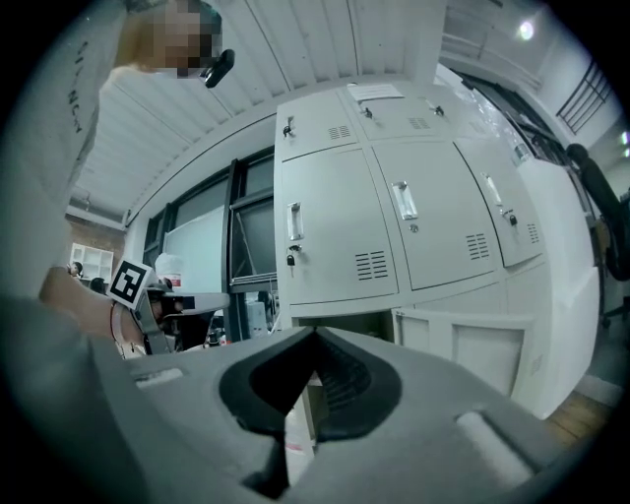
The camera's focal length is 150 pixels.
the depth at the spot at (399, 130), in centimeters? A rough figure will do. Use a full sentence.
Seen from the camera, the spot at (399, 130) lies at a depth of 37 centimeters.

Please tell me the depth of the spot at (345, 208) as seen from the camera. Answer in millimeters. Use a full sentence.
Seen from the camera, the spot at (345, 208) lies at a depth of 369 millimeters.

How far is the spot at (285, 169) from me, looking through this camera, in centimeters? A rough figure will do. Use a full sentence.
The spot at (285, 169) has a depth from the camera of 44 centimeters.

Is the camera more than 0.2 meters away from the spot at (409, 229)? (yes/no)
Yes.

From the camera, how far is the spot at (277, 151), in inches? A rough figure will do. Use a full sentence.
Looking through the camera, the spot at (277, 151) is about 19 inches away.

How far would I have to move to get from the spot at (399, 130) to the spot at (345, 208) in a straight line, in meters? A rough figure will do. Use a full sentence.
The spot at (345, 208) lies at a distance from the spot at (399, 130) of about 0.35 meters.

